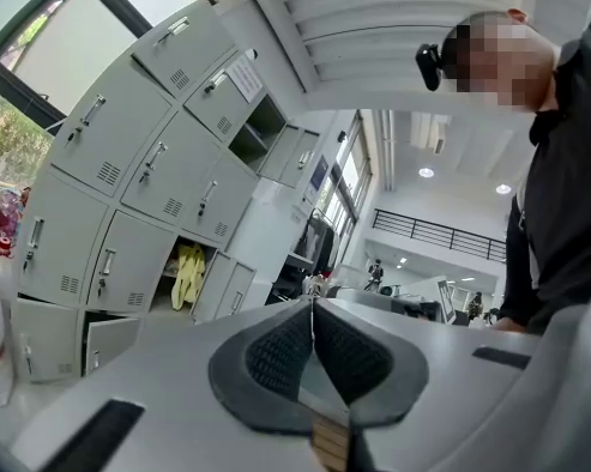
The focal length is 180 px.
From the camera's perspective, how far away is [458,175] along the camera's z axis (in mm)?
4095

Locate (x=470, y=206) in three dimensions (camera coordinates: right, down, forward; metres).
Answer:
(6.053, -0.868, 4.578)

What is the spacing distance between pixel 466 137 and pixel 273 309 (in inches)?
222.47

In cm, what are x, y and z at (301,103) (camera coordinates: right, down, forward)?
(4.3, -149.9, 173.0)

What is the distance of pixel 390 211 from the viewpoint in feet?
18.068

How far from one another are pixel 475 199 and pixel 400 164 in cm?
307.5

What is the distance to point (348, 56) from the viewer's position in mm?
1222

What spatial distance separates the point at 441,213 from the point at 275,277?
6412 millimetres

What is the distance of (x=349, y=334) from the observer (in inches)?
3.14

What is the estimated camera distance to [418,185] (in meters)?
5.356

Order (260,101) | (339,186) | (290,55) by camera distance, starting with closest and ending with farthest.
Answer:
1. (260,101)
2. (290,55)
3. (339,186)

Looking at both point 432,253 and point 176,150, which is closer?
point 176,150

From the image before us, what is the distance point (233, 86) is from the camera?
696 millimetres

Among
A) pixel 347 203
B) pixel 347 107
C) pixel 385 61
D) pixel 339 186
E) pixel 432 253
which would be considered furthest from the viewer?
pixel 432 253

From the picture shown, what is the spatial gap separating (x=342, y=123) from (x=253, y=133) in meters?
2.312

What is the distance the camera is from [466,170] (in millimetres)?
3773

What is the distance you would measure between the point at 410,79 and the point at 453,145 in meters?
3.949

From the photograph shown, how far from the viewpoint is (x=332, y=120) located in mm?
2327

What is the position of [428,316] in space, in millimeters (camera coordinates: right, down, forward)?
(151, 98, 171)

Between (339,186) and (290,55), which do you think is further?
(339,186)

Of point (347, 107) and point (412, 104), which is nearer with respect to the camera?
point (412, 104)

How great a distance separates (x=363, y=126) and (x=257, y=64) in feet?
12.635

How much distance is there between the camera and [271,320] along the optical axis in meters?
0.087
